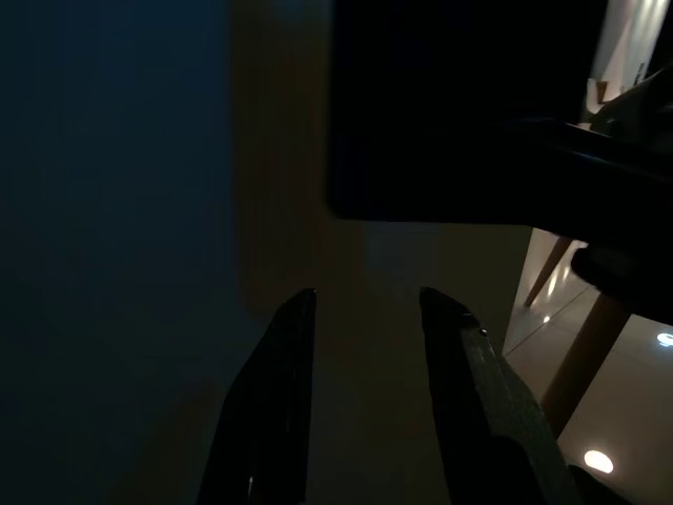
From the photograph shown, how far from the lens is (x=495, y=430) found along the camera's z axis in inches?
2.54

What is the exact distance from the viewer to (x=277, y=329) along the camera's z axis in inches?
3.52

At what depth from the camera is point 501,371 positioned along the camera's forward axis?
7.5 cm

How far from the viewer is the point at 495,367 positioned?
0.08 metres

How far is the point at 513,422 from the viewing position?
0.215 ft

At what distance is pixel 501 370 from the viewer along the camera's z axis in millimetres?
75
